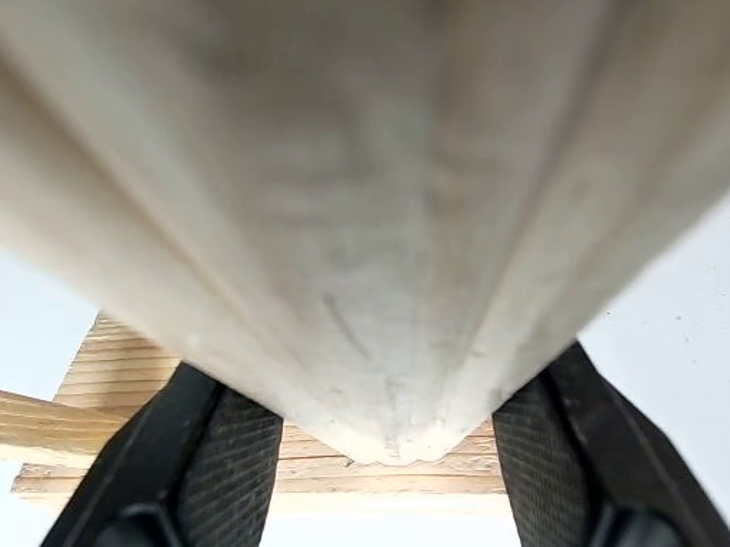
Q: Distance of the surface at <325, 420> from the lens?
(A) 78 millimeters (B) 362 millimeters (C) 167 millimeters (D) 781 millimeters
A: A
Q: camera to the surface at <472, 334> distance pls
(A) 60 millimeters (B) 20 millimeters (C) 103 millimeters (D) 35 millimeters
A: A
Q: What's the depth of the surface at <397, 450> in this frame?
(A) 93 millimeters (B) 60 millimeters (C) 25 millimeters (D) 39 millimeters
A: A
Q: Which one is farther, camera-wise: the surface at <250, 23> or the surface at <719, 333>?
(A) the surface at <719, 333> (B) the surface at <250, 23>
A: A
